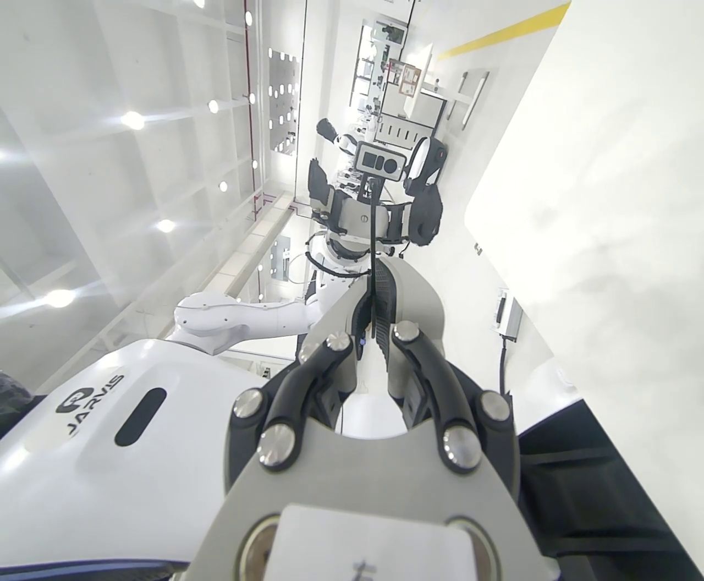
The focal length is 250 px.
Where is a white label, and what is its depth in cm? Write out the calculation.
Location: (316, 543)
Endpoints: (274, 542), (471, 542)
Size in the image = 471 − 274 = 197 px
True size ≈ 3.6 cm
Distance from the camera = focal length × true size ÷ size in the image = 250 × 3.6 ÷ 197 = 4.6 cm
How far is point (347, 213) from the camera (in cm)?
27.5
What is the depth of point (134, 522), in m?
0.261
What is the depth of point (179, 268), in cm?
531.5
